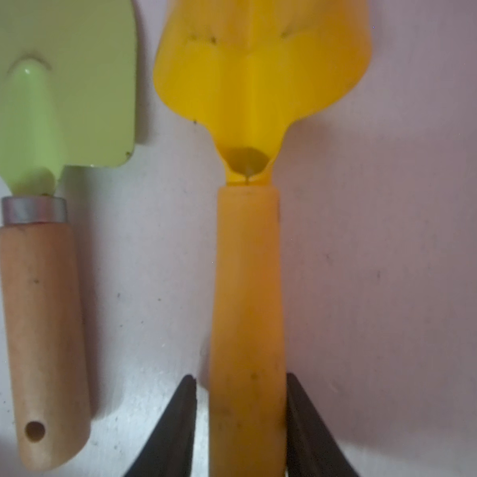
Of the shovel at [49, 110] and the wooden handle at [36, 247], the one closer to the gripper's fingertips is the wooden handle.
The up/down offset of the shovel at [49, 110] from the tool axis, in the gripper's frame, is 8.4 cm up.
